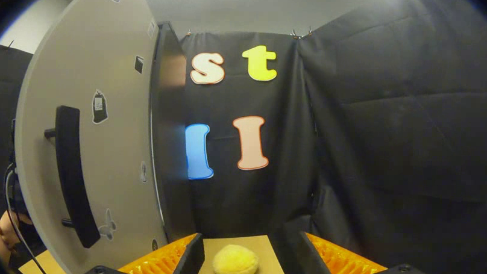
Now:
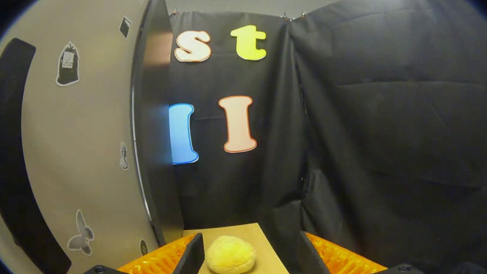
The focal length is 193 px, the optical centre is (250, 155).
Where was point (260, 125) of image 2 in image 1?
[271, 144]
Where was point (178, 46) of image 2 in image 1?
[193, 69]
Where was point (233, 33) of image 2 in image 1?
[245, 54]
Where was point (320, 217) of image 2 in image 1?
[329, 231]
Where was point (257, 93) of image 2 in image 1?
[269, 112]
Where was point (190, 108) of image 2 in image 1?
[205, 128]
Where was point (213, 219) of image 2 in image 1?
[226, 230]
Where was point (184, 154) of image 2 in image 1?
[200, 170]
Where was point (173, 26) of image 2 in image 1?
[187, 49]
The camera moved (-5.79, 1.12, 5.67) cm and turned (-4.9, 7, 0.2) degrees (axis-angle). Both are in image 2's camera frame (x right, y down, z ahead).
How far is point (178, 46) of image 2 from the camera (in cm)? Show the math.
Match in image 1: (193, 69)
Lens distortion: too large to triangulate
Estimated depth ≈ 82.8 cm
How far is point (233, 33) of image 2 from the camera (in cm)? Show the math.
Match in image 1: (245, 54)
Lens distortion: too large to triangulate
Estimated depth ≈ 89.5 cm
